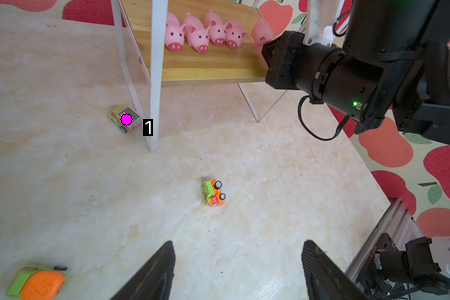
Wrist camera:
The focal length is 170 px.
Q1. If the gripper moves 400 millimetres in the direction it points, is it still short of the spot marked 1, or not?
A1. no

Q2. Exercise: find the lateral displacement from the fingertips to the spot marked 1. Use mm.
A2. Just about 190 millimetres to the left.

